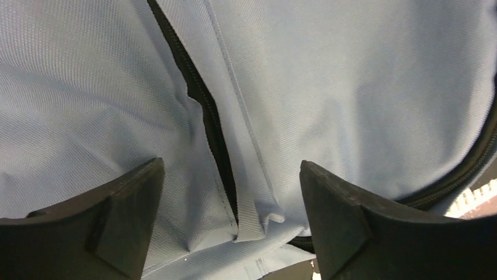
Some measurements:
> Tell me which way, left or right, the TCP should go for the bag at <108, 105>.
left
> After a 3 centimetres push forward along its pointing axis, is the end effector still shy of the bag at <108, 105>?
nope
